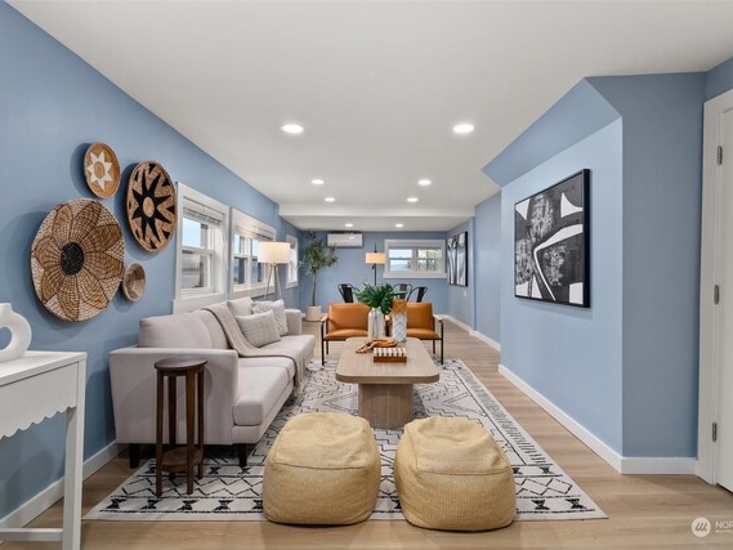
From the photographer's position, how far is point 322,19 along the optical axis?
1.96 metres

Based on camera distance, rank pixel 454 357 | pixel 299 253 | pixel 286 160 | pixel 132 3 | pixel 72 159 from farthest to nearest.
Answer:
pixel 299 253 → pixel 454 357 → pixel 286 160 → pixel 72 159 → pixel 132 3

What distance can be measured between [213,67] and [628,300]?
2876mm

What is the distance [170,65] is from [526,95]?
7.46 ft

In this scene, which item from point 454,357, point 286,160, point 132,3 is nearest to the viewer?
point 132,3

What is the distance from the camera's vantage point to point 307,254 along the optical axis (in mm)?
9916

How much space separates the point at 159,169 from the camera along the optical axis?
320 cm

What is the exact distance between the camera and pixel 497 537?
188cm

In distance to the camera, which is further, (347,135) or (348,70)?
(347,135)

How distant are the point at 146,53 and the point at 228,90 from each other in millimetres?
539

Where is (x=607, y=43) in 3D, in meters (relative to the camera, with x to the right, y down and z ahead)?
(1.27, -1.22, 2.12)

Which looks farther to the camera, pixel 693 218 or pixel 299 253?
pixel 299 253

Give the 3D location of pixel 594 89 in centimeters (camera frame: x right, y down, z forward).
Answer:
(141, -115, 249)

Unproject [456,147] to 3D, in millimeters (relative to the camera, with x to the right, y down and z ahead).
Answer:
(879, -1239, 3935)

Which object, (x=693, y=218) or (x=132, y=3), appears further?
(x=693, y=218)

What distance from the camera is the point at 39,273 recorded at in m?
2.07

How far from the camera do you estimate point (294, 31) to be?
81.3 inches

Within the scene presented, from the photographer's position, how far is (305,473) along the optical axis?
194 cm

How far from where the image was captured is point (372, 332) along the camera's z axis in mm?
3935

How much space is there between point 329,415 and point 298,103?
2157mm

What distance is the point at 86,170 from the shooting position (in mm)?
2422

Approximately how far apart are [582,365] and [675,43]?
2.05m

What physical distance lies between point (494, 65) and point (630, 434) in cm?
238
